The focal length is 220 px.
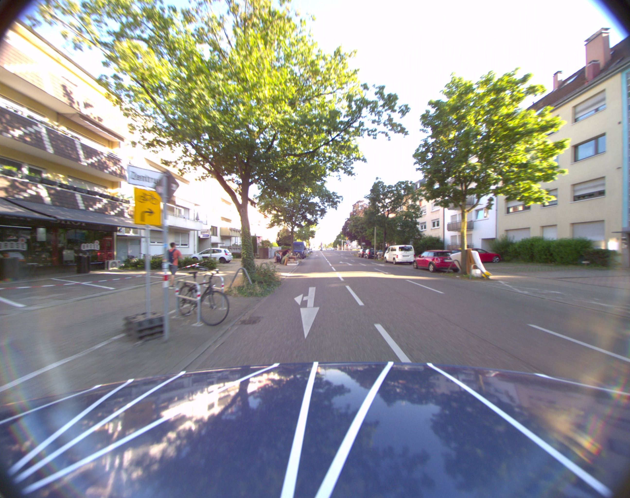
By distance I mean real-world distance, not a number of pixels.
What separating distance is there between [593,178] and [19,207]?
30613 mm

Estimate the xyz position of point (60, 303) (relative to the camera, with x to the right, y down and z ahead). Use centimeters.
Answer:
(-762, 153, 659)

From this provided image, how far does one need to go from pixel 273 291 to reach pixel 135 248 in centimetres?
1509

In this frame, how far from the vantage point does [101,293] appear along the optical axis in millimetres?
7845

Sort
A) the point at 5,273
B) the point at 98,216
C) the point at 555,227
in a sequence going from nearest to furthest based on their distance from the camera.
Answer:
the point at 5,273 → the point at 98,216 → the point at 555,227

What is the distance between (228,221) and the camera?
35261mm

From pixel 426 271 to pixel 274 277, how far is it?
10.9 m

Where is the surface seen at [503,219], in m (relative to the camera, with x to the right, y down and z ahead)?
(18.25, -3.09, 21.51)

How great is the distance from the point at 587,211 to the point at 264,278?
70.2 ft

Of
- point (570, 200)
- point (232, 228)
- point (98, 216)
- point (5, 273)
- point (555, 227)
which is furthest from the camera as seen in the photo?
point (232, 228)

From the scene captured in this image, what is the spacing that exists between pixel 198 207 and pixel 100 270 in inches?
524

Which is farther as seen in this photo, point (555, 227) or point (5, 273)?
point (555, 227)

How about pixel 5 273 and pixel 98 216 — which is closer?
pixel 5 273

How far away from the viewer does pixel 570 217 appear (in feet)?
51.9

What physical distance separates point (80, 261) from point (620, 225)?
31.2m

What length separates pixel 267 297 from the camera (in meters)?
7.82

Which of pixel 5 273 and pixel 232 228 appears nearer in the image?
pixel 5 273

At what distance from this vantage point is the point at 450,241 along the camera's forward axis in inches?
1201

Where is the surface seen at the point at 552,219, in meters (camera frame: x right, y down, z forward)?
(18.21, -2.44, 17.09)

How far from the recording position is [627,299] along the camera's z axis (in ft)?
23.3

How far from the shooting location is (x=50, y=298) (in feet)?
22.9

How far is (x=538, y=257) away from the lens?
1705 centimetres

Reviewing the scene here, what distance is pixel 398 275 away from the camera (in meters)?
12.7
